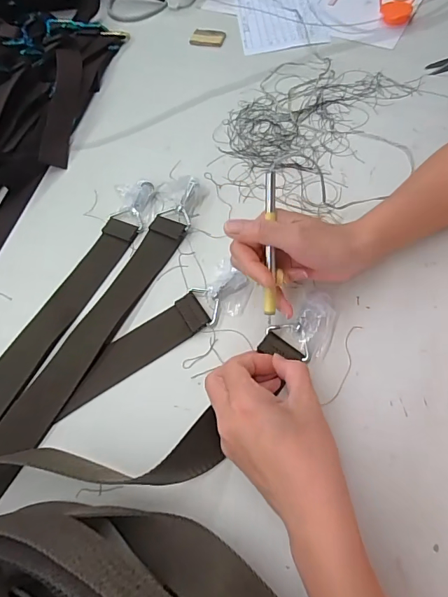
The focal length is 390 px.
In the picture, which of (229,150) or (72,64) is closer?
(229,150)

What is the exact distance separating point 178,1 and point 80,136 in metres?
0.346

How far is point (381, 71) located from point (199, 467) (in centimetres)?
55.7

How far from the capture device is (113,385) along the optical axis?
39.0cm

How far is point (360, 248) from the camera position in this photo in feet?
1.080

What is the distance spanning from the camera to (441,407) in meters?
0.324

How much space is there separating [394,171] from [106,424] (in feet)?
1.333

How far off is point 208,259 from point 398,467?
0.259 meters

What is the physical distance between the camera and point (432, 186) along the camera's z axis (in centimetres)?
34.3

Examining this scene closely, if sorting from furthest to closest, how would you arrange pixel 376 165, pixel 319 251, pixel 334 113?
pixel 334 113, pixel 376 165, pixel 319 251

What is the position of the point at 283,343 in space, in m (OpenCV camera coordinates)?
(0.058, 0.039, 0.370)

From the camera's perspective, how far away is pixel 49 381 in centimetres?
40.4

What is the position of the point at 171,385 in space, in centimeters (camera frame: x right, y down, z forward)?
(-4.4, 7.6, 38.1)

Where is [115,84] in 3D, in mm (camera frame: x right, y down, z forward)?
(-166, -335, 594)

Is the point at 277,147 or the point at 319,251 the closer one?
the point at 319,251

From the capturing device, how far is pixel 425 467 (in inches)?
12.25

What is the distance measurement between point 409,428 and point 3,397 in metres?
0.360

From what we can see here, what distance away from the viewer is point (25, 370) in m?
0.412

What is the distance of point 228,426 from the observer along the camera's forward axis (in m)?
0.297

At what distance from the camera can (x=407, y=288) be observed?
0.372m

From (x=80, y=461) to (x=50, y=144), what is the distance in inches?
15.95

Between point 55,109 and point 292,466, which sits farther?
point 55,109

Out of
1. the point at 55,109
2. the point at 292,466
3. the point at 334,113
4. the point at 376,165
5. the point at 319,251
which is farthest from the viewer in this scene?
the point at 55,109
